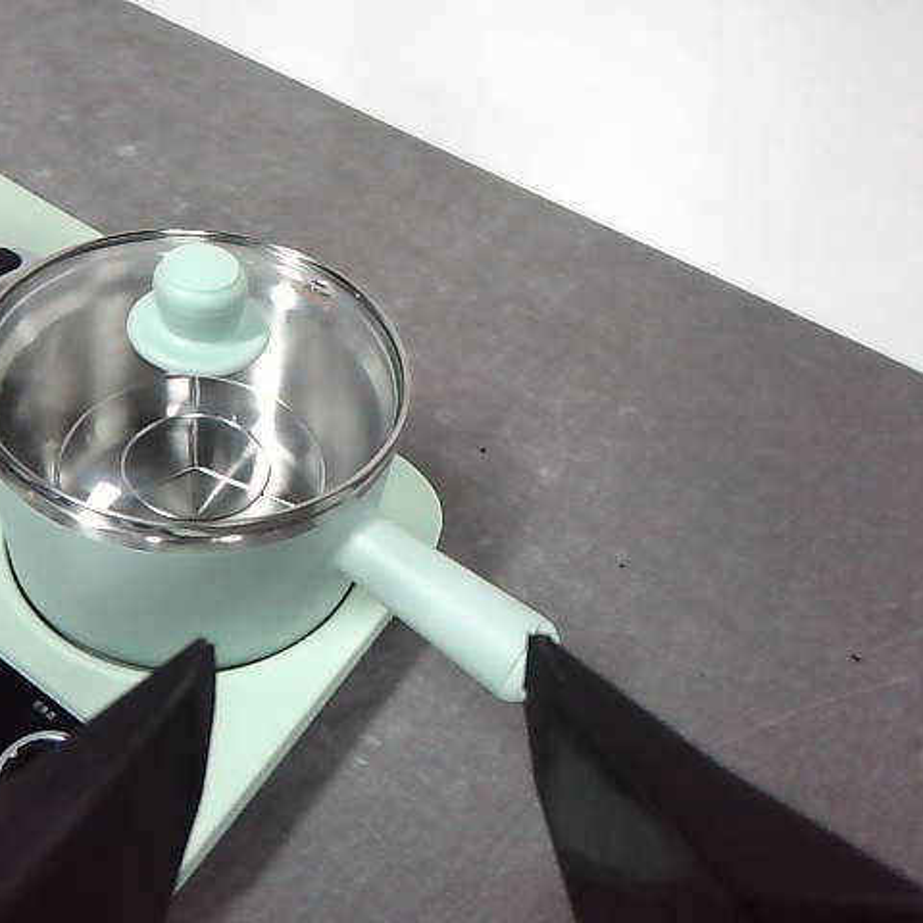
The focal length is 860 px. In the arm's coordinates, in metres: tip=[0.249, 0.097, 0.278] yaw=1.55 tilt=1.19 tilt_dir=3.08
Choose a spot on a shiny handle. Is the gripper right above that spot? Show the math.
Shiny handle: pixel (462, 614)
Going straight down, the gripper lands: below the picture
Gap right in the picture: about 0.048 m
Gap up in the picture: about 0.111 m
Picture right, in the arm's axes = (cos(yaw), sin(yaw)) = (cos(1.55), sin(1.55)) = (0.021, 1.000)
Picture up, in the arm's axes = (-sin(yaw), cos(yaw)) = (-1.000, 0.021)
Move = gap right * picture right + gap up * picture up = 0.048 * (0.021, 1.000) + 0.111 * (-1.000, 0.021) = (-0.110, 0.050) m
New position = tip + move = (0.249, 0.097) + (-0.110, 0.050) = (0.139, 0.147) m
Length of the move = sqrt((-0.110)^2 + 0.050^2) = 0.121 m
Lined up (within 0.02 m)? 0.121 >= 0.02, so no
